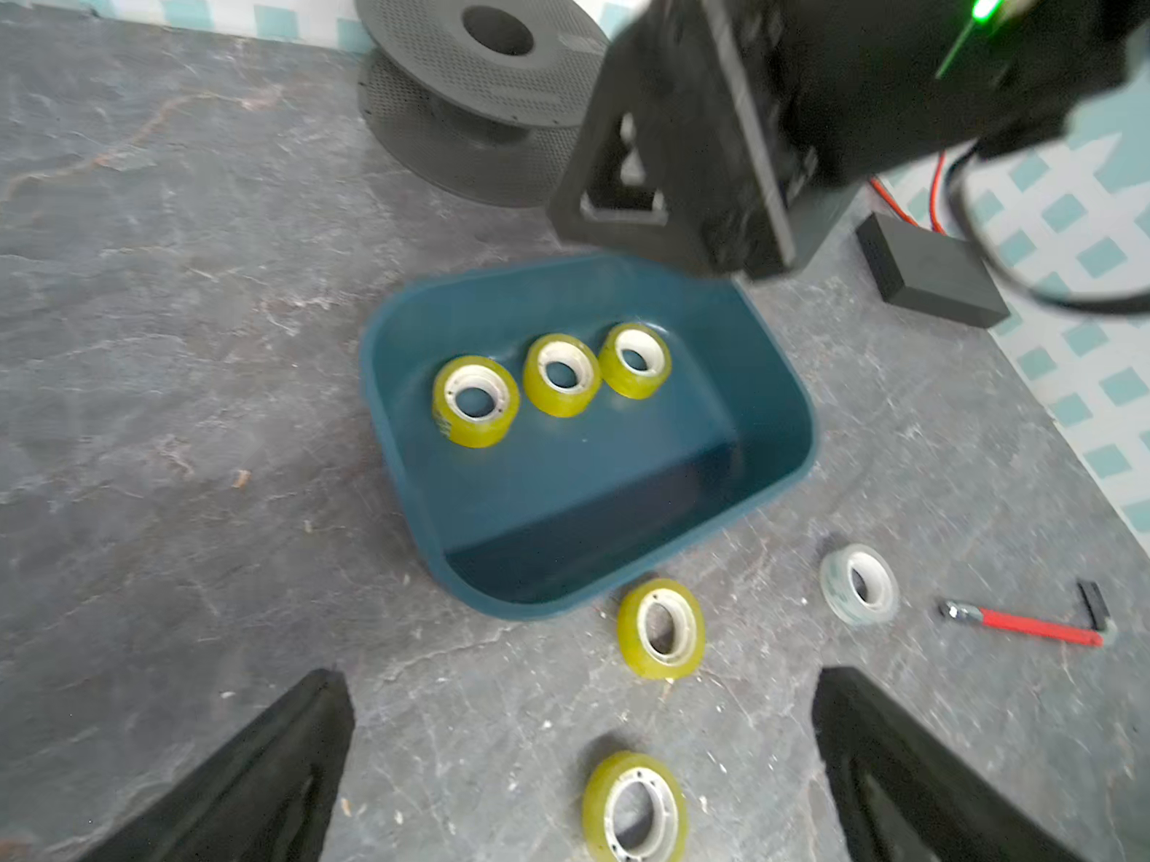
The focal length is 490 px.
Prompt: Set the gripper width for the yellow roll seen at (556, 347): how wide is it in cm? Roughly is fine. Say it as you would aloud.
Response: five centimetres

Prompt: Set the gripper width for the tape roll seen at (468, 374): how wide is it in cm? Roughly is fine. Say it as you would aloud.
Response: five centimetres

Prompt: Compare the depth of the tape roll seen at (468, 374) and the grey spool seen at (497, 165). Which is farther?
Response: the grey spool

